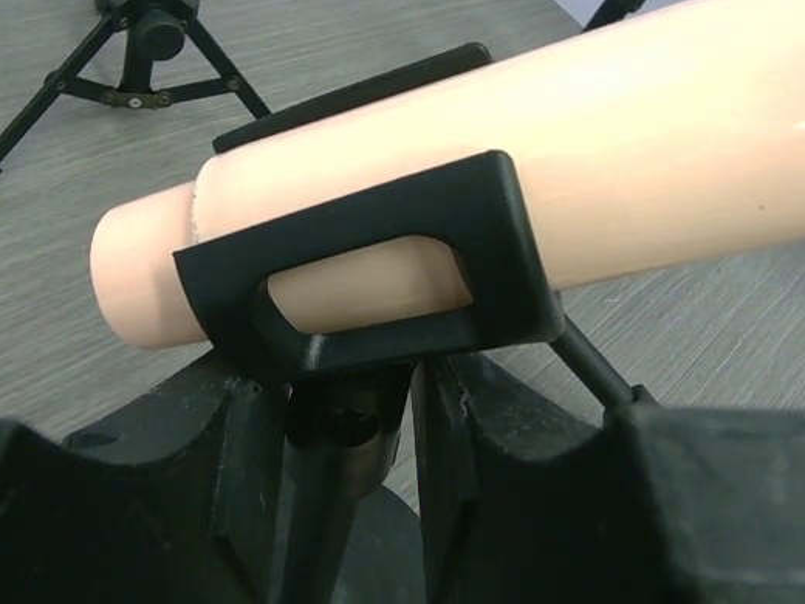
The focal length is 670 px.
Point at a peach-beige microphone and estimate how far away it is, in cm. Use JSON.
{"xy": [785, 112], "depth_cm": 6.9}
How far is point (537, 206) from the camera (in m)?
0.077
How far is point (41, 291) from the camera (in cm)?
28.5
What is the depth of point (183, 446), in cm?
6.9
